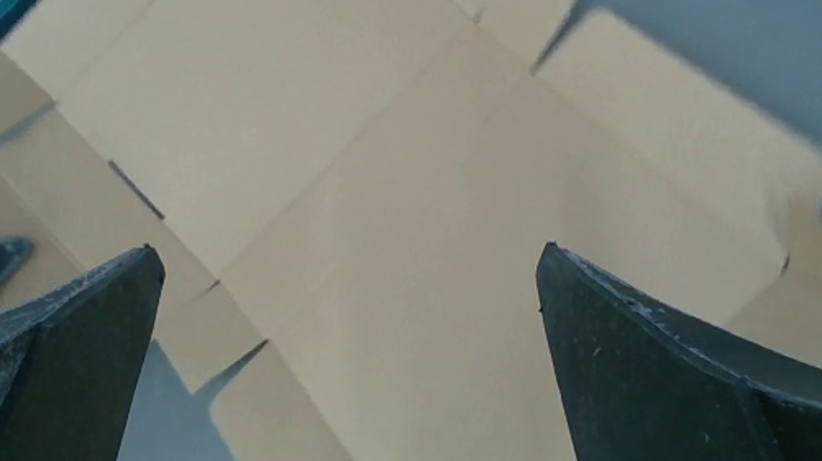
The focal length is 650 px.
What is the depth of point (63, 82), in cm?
47.9
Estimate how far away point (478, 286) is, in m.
0.392
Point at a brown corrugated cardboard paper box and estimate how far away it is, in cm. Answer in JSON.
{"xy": [286, 92], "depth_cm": 46.3}
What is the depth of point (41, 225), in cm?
47.5
